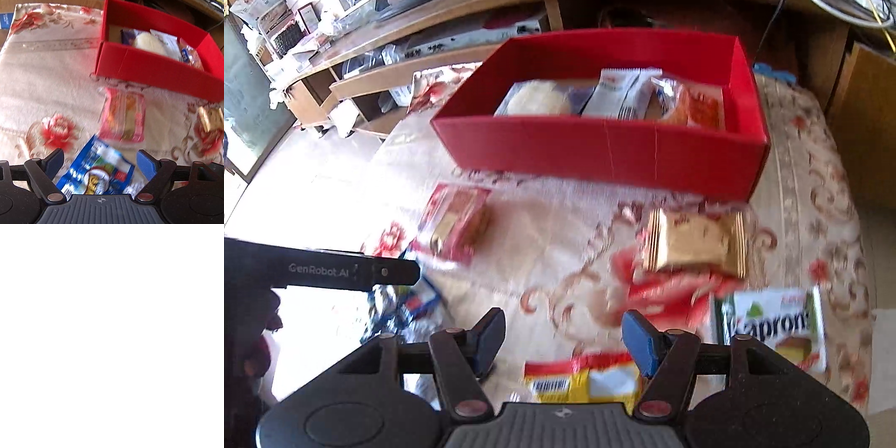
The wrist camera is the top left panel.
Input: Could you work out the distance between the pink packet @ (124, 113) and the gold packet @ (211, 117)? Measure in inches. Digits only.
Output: 7.5
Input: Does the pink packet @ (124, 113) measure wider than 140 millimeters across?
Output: No
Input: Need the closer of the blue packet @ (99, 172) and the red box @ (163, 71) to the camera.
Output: blue packet
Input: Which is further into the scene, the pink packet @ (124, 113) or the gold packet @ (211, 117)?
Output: gold packet
